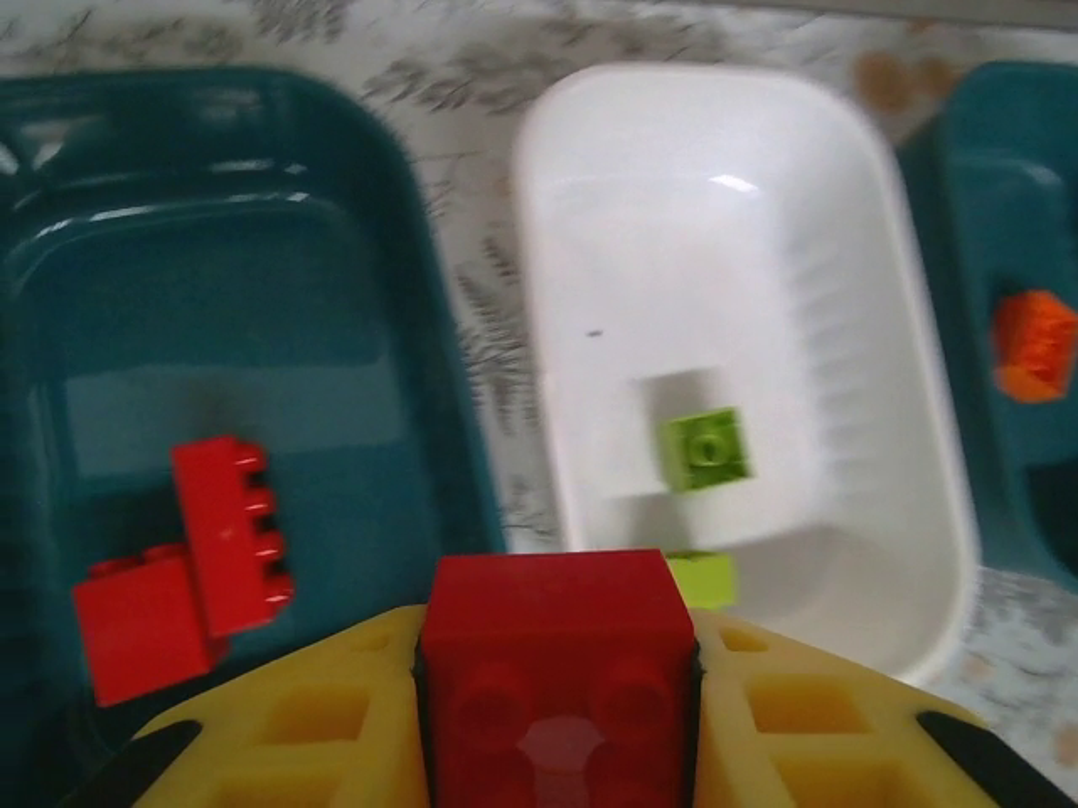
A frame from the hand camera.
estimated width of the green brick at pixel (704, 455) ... 0.03 meters
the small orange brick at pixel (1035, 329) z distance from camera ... 0.33 meters
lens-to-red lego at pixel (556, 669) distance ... 0.07 meters
